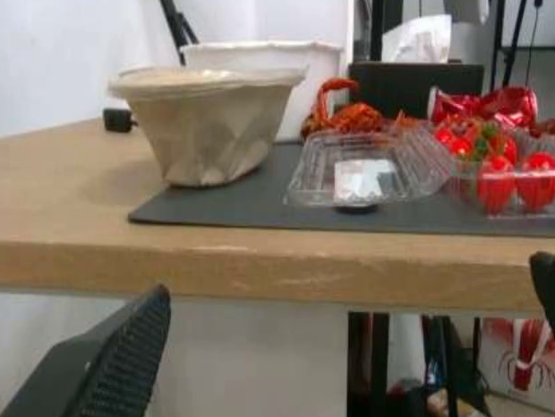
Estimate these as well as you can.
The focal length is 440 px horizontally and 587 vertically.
Q1. Where along the depth axis is the point at <226, 38>, counting from the camera? (Unit: cm) Roughly is fine. Reply in plain English.
A1. The camera's distance to the point at <226, 38> comes out to 85 centimetres.

Q2. Need to know the nearer one: the point at <375, 101> or the point at <230, 411>. Reply in plain English.
A2. Between the point at <375, 101> and the point at <230, 411>, the lens is nearest to the point at <375, 101>.

Q3. How far does the point at <497, 39> lie from the point of view of this shot? (Unit: cm) Roughly is fine. Reply in plain English.
A3. The camera depth at the point at <497, 39> is 231 centimetres.

Q4. Checking: how far is the point at <488, 357> from my camera right now? (Unit: cm) Roughly is fine. Reply in plain English.
A4. The distance between the lens and the point at <488, 357> is 137 centimetres.

Q5. What distance separates the point at <411, 88> from the camera? (Unit: cm) Roughly is fine. Reply in plain English.
A5. The camera sees the point at <411, 88> at a depth of 72 centimetres.

Q6. What's the spatial distance between the point at <375, 101> and the point at <488, 357>? (Unit: cm) Roughly is fine. Reply in plain English.
A6. The direct distance between the point at <375, 101> and the point at <488, 357> works out to 96 centimetres.

Q7. Does the point at <516, 346> lie beyond 64 centimetres of the camera?
A7. Yes

